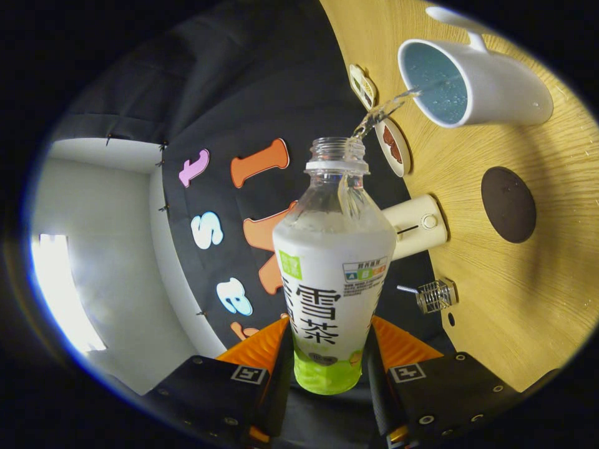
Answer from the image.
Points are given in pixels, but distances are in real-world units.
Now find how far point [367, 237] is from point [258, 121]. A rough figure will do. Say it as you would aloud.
Ninety-three centimetres.
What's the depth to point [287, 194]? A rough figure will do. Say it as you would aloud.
Seventy-five centimetres.
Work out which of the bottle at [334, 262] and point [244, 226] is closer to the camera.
The bottle at [334, 262].
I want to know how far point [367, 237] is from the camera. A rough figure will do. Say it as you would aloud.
Seven centimetres.
